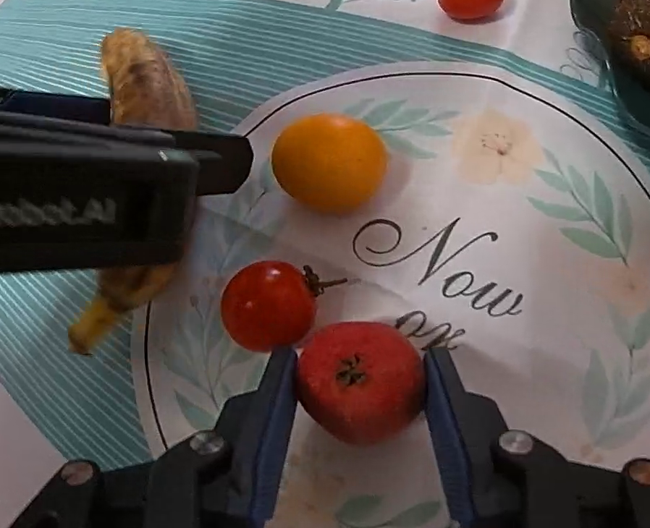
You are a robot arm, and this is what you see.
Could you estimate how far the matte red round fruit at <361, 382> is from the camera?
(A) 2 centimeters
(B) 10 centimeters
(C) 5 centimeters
B

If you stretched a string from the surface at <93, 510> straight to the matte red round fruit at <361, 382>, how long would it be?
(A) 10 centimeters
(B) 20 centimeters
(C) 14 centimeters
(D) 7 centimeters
D

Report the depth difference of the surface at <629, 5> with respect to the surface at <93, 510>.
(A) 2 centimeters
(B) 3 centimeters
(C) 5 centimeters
C

